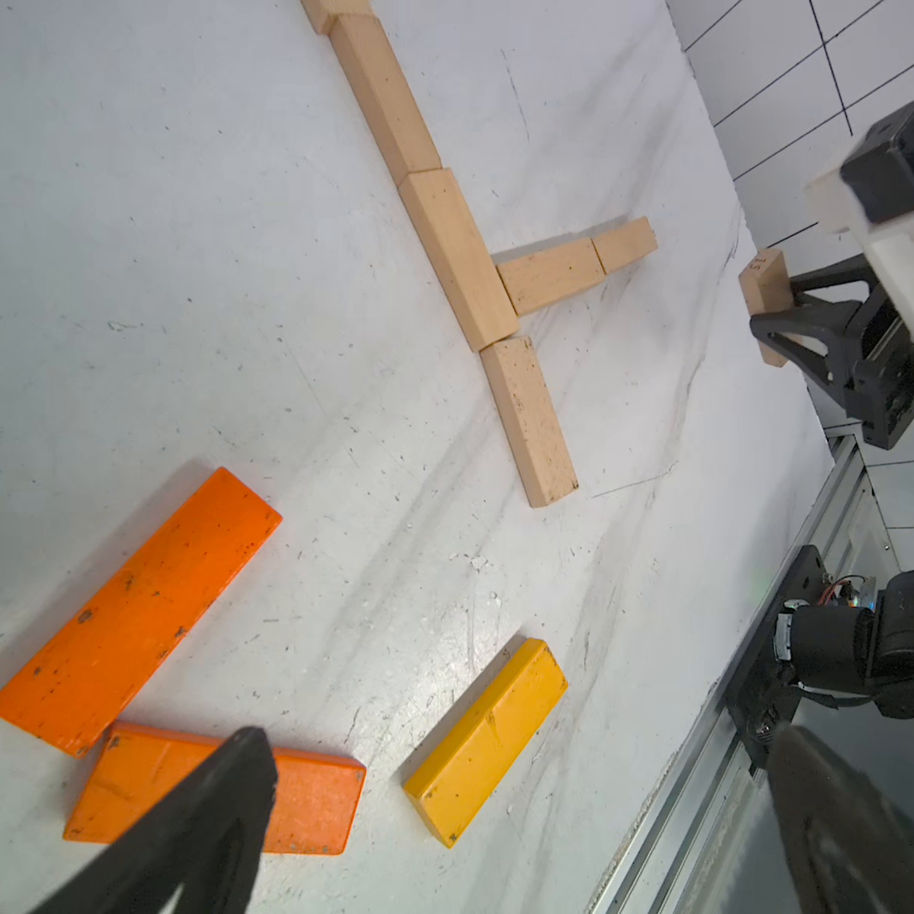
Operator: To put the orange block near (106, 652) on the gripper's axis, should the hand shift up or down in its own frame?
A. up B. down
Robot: B
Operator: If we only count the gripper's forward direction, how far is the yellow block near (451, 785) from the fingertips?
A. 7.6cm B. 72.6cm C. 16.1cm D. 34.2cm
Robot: A
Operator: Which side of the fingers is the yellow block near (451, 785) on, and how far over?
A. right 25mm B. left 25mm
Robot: B
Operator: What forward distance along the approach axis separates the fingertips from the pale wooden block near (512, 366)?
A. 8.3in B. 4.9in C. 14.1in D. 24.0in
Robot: A
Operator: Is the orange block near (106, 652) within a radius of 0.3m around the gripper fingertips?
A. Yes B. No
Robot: A
